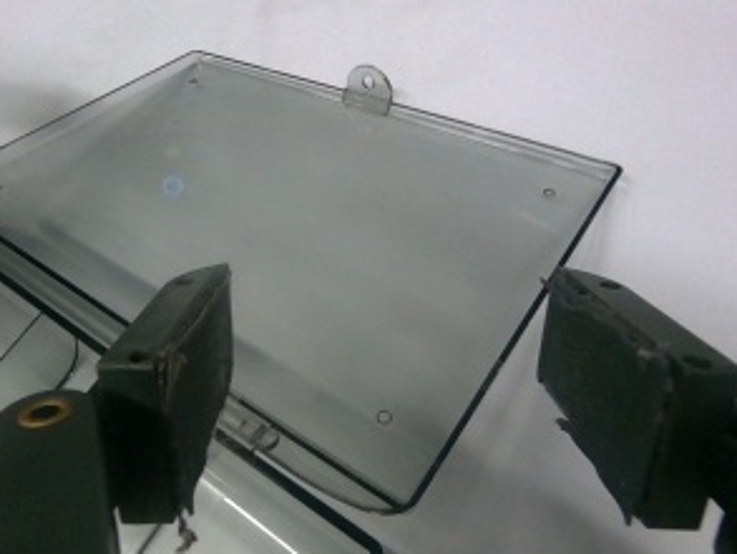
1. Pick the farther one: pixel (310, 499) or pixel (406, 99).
Pixel (406, 99)
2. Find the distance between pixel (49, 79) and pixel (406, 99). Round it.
Approx. 0.18 m
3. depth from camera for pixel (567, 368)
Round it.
Approx. 0.10 m
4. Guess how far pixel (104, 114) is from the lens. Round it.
Approx. 0.24 m
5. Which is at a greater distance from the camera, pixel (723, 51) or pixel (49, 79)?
Pixel (49, 79)
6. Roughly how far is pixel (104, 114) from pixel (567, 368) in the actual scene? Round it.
Approx. 0.23 m
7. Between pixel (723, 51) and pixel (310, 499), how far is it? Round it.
Approx. 0.19 m
